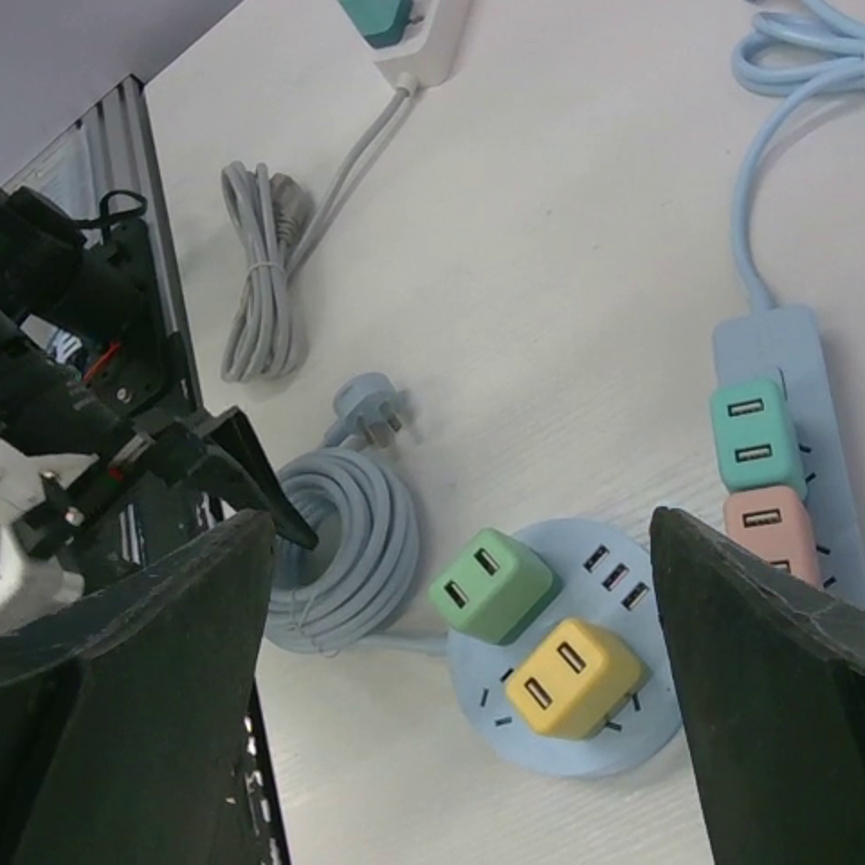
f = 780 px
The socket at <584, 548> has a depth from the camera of 34.3 cm.
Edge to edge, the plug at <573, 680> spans 4.5 cm.
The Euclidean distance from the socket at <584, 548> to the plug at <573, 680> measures 8.0 cm.
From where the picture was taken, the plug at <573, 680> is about 27.4 cm away.
